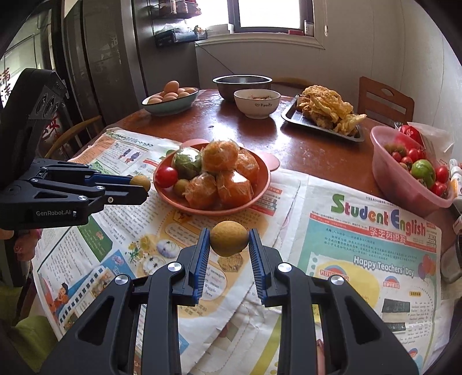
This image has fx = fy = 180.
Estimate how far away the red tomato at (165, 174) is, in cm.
22.5
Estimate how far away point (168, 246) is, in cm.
17.6
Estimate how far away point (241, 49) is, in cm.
91.8
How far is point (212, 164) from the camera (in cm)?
18.9
